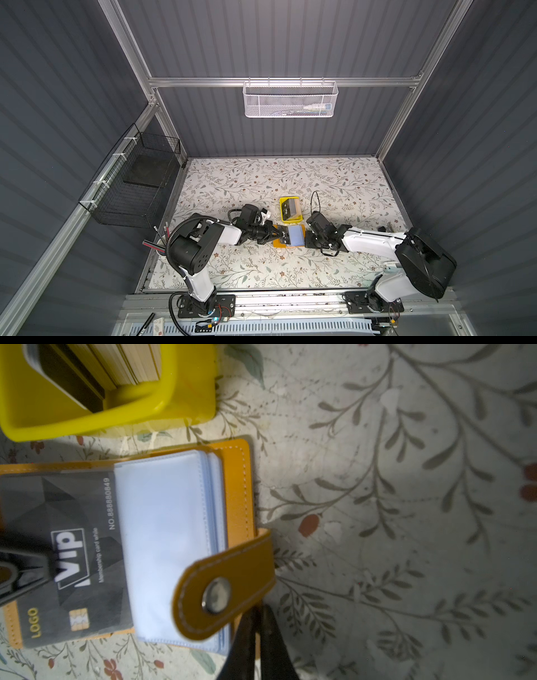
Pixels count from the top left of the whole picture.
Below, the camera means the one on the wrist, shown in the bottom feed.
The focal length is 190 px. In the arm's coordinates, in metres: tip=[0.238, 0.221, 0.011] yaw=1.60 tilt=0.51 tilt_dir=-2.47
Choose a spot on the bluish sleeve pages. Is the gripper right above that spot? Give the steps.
Bluish sleeve pages: at (162, 534)
Spot straight below the gripper: (260, 611)
Error right in the image ~ -0.048 m
Error up in the image ~ 0.037 m
Image right, in the arm's axes = (cos(yaw), sin(yaw)) = (cos(1.60), sin(1.60)) = (-0.029, 1.000)
Image up, in the arm's axes = (-sin(yaw), cos(yaw)) = (-1.000, -0.029)
Move = error right * image right + error up * image up = -0.048 * (-0.029, 1.000) + 0.037 * (-1.000, -0.029) = (-0.036, -0.049) m
Goal = tip + move = (0.238, 0.221) + (-0.036, -0.049) = (0.202, 0.172) m
Length of the move = sqrt((-0.036)**2 + (-0.049)**2) = 0.061 m
Lined up (within 0.02 m)? 0.061 >= 0.02, so no
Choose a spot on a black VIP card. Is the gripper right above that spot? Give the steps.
Black VIP card: at (73, 534)
Spot straight below the gripper: (260, 611)
Error right in the image ~ -0.097 m
Error up in the image ~ 0.037 m
Image right, in the arm's axes = (cos(yaw), sin(yaw)) = (cos(1.60), sin(1.60)) = (-0.029, 1.000)
Image up, in the arm's axes = (-sin(yaw), cos(yaw)) = (-1.000, -0.029)
Move = error right * image right + error up * image up = -0.097 * (-0.029, 1.000) + 0.037 * (-1.000, -0.029) = (-0.034, -0.098) m
Goal = tip + move = (0.238, 0.221) + (-0.034, -0.098) = (0.204, 0.123) m
Length of the move = sqrt((-0.034)**2 + (-0.098)**2) = 0.104 m
Lined up (within 0.02 m)? 0.104 >= 0.02, so no
